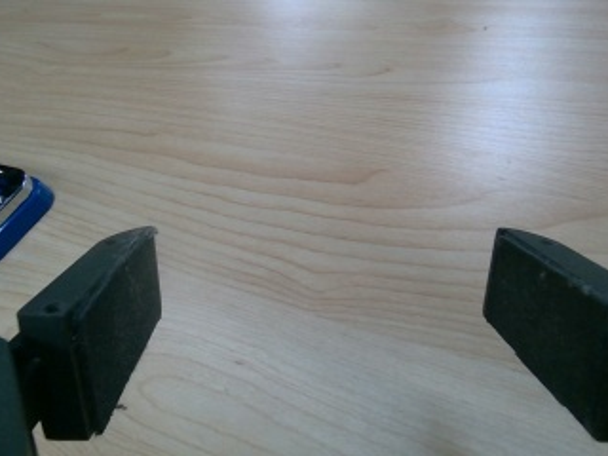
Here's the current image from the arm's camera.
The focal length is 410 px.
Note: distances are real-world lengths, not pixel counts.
Prompt: Calculate the distance from point column 251, row 208 to point column 582, row 337.
Response: 0.147m

Prompt: How far is it from point column 99, row 42 over to point column 555, row 325?
Response: 0.383m

Prompt: What distance is point column 16, row 162 from the camera at?
Response: 0.239m

